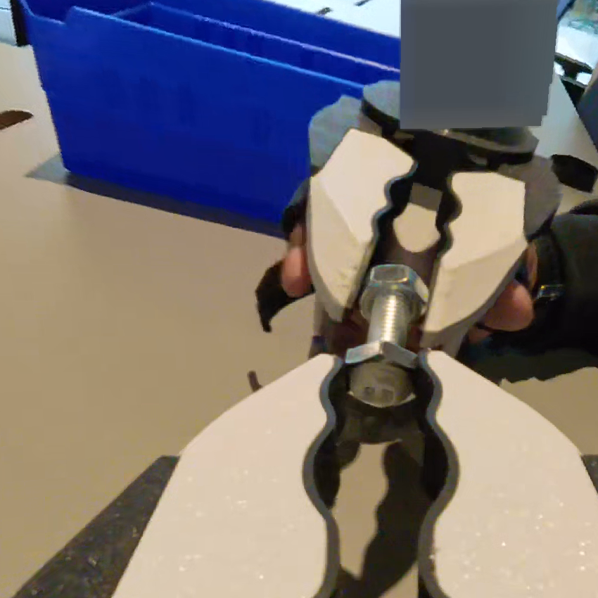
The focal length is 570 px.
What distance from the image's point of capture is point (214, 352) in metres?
0.297

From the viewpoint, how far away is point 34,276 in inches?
13.05

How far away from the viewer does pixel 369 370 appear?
127mm

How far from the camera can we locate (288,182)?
41.3 centimetres

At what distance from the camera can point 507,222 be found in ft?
0.599

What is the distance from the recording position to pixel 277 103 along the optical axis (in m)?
0.381

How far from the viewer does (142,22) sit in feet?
1.819
